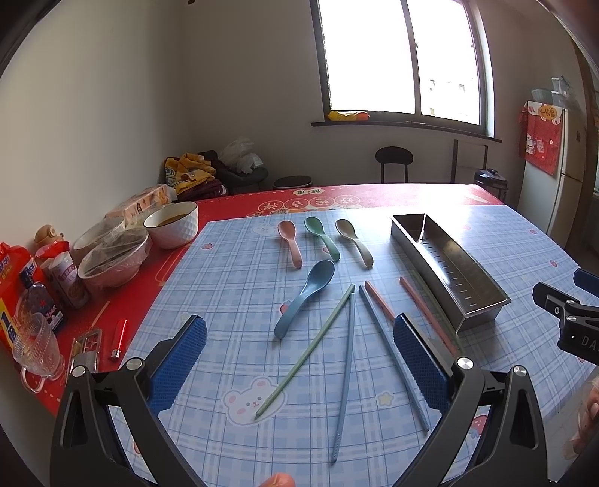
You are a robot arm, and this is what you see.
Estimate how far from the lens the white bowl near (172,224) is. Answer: 45.1 cm, roughly.
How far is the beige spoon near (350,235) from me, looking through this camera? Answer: Roughly 44.9 cm from the viewpoint.
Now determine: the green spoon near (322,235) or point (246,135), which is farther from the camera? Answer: That's point (246,135).
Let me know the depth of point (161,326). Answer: I'd estimate 29.5 cm.
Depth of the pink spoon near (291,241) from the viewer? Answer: Approximately 43.2 cm.
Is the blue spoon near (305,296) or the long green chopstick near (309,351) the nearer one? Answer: The long green chopstick is the nearer one.
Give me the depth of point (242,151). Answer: It's 114.8 cm away.
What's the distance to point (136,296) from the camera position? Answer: That's 35.7 cm.
